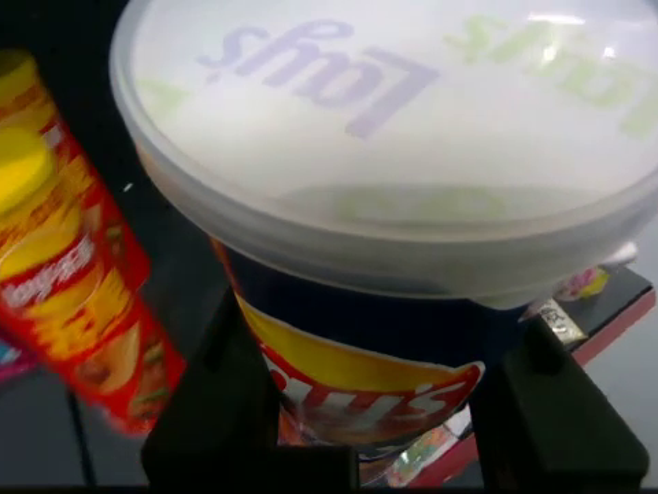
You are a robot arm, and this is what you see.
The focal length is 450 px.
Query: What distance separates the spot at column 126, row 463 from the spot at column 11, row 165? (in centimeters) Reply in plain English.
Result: Measured in 3D, the distance from the spot at column 126, row 463 to the spot at column 11, row 165 is 21.1cm.
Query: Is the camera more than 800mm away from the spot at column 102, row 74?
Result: No
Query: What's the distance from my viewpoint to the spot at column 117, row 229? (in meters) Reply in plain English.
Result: Measured from the camera, the spot at column 117, row 229 is 0.388m away.
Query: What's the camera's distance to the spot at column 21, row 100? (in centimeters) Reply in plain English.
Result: From where the picture was taken, the spot at column 21, row 100 is about 30.1cm away.
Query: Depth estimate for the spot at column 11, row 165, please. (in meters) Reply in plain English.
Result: The spot at column 11, row 165 has a depth from the camera of 0.200m.
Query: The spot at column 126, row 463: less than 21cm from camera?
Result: No
